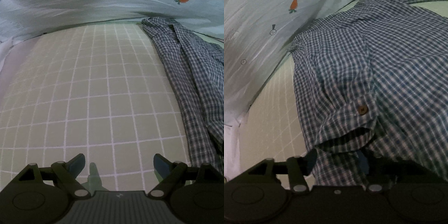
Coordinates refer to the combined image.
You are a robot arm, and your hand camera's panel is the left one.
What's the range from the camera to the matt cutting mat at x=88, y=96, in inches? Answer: Approximately 9 in
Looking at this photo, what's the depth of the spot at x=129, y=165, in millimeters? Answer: Approximately 169 mm
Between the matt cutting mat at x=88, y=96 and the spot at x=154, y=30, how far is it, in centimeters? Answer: Approximately 34 cm
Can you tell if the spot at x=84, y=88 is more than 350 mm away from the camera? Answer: No
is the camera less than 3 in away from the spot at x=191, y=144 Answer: No
